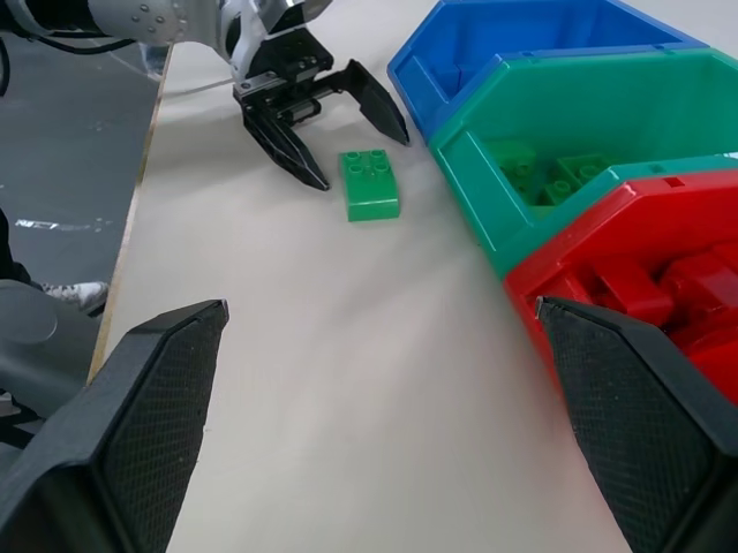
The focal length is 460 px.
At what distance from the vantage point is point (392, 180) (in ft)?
0.938

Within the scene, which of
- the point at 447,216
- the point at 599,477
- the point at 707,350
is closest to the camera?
the point at 599,477

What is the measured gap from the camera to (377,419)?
192mm

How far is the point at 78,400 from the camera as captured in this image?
61 millimetres

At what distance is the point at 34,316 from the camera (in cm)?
37.9

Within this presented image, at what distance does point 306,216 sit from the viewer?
28.4 centimetres

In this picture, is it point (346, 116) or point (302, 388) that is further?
point (346, 116)

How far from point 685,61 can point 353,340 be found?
26.2 cm

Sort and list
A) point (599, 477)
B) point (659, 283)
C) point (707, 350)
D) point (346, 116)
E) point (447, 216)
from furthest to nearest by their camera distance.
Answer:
1. point (346, 116)
2. point (447, 216)
3. point (659, 283)
4. point (707, 350)
5. point (599, 477)

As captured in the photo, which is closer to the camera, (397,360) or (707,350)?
(707,350)

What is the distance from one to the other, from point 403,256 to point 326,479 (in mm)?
130

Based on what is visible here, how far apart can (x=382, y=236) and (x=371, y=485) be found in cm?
14.3

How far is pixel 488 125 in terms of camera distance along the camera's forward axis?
0.277 meters

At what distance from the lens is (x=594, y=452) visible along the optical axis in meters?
0.080

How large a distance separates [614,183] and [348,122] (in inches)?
8.88

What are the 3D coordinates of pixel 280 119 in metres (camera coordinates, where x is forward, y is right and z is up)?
(0.303, -0.054, 0.103)

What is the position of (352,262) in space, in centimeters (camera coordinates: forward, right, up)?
(25.8, -0.6, 0.7)

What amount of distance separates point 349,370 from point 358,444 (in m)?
0.035

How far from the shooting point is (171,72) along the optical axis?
1.398ft

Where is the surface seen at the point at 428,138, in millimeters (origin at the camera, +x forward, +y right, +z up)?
(294, 42, 87)

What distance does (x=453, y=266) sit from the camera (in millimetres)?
254

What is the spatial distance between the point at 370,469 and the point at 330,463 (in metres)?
0.016

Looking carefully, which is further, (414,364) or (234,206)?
(234,206)
